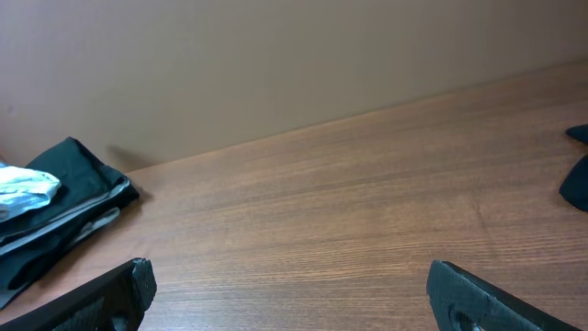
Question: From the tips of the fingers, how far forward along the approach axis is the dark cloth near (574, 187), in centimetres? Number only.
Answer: 18.6

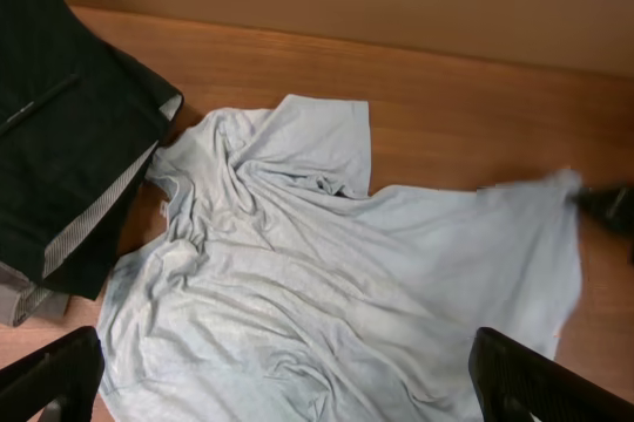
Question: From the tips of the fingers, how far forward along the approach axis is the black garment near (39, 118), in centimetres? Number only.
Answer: 27.2

